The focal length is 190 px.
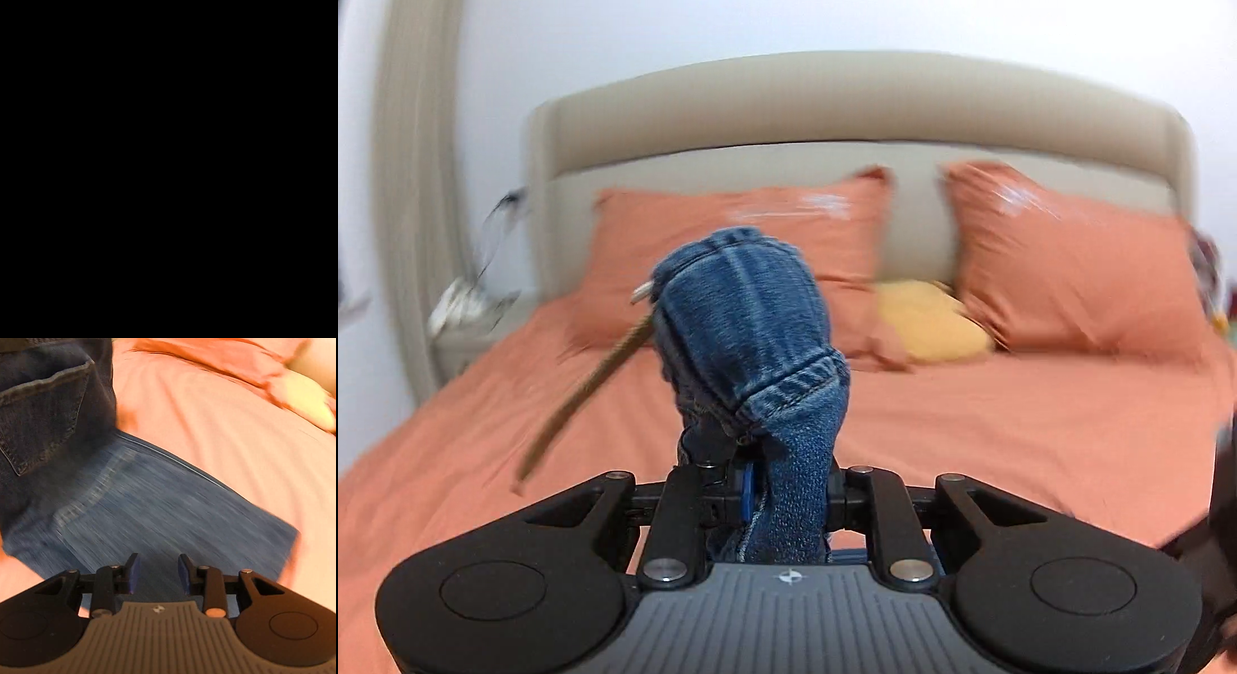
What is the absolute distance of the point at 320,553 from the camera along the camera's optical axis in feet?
0.733

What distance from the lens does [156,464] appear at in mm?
296

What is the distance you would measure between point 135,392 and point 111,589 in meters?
0.487

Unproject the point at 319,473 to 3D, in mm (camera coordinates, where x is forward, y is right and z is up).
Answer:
(295, 302, 68)

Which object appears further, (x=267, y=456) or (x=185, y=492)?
(x=267, y=456)

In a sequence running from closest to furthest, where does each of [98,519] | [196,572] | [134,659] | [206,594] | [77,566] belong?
[134,659], [206,594], [196,572], [77,566], [98,519]

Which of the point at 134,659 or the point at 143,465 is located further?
the point at 143,465

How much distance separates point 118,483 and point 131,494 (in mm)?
29

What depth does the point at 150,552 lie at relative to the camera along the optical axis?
0.237 meters

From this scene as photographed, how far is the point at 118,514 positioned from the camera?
0.263m

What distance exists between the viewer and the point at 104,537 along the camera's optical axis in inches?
9.73

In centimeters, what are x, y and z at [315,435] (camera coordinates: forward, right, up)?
(35.2, 36.6, 17.8)

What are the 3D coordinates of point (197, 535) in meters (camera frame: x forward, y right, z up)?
(0.244, 0.038, -0.037)

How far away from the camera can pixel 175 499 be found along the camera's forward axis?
0.881 ft

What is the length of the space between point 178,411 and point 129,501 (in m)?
0.234

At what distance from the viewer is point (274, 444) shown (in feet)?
1.079

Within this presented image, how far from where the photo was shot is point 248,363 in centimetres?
39.9

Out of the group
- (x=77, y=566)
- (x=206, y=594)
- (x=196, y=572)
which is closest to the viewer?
(x=206, y=594)

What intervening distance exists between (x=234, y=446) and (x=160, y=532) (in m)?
0.207

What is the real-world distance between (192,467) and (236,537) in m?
0.128

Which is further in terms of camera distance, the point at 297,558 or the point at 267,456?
the point at 267,456

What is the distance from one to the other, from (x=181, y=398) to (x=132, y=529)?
33.1 cm

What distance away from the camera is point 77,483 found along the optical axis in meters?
0.284
